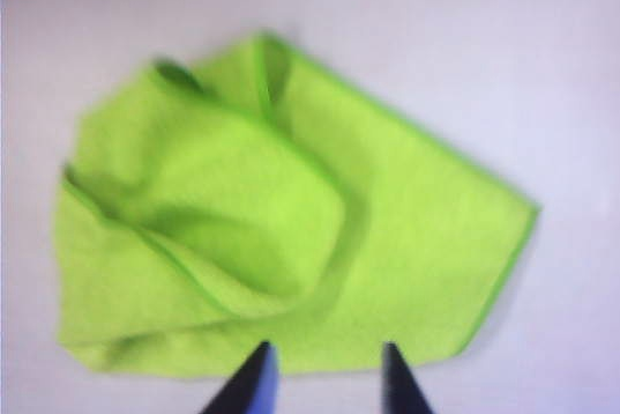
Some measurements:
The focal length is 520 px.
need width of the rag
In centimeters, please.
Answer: Around 23.3 centimetres
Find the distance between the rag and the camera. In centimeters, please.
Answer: Around 26.0 centimetres
